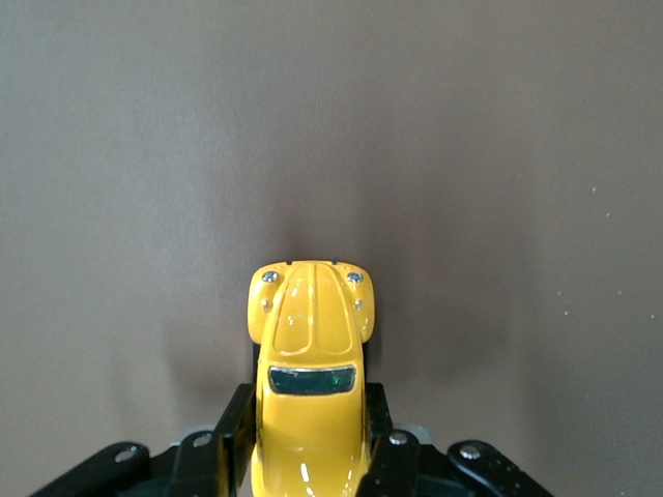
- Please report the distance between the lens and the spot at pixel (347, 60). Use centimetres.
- about 15.9 centimetres
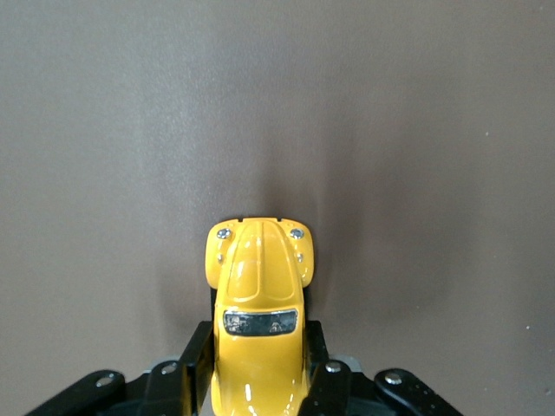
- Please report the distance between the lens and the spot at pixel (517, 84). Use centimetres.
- about 15.3 centimetres
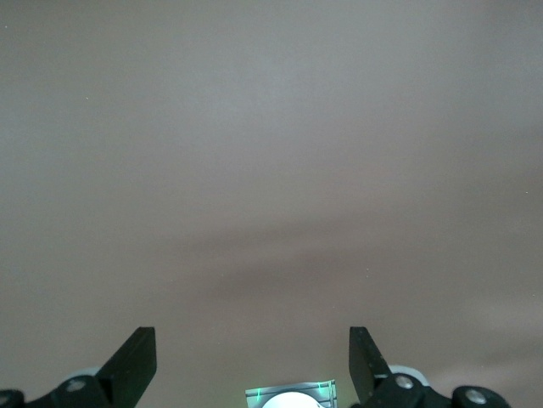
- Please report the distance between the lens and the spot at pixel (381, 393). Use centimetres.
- about 9.9 centimetres
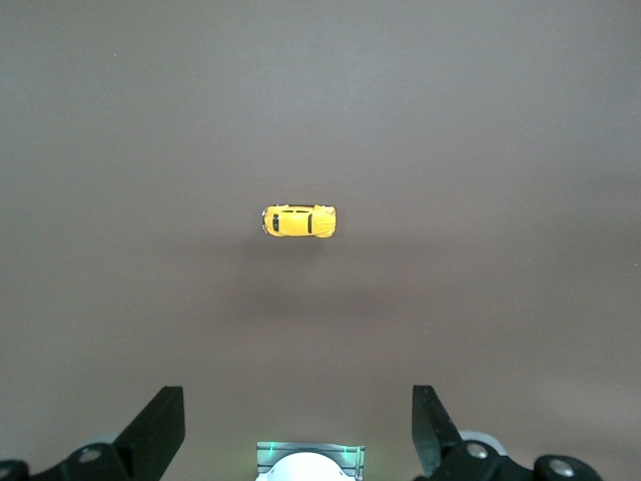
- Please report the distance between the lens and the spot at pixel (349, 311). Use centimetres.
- about 63.3 centimetres
